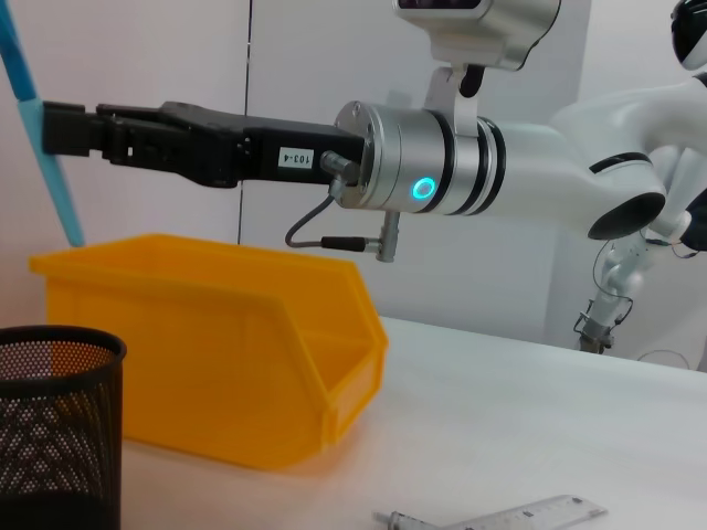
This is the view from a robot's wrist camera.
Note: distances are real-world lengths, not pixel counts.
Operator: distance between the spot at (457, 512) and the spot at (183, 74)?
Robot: 0.530 metres
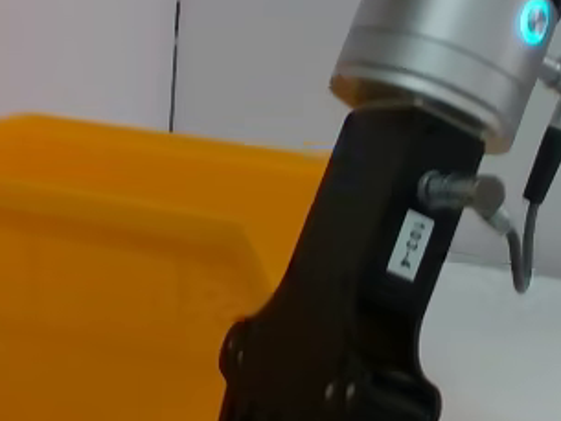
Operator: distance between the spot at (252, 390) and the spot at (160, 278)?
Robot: 0.107 metres
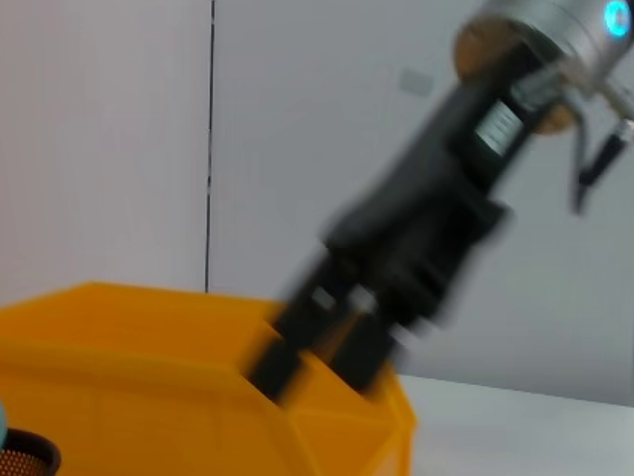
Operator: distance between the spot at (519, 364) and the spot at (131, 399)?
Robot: 0.480 metres
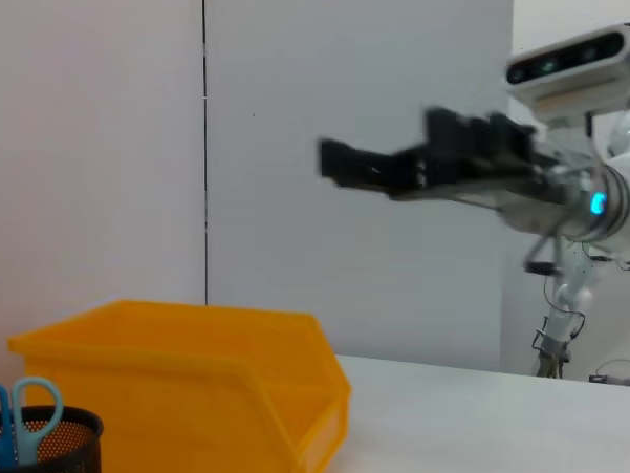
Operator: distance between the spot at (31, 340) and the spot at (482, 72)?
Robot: 0.588 metres
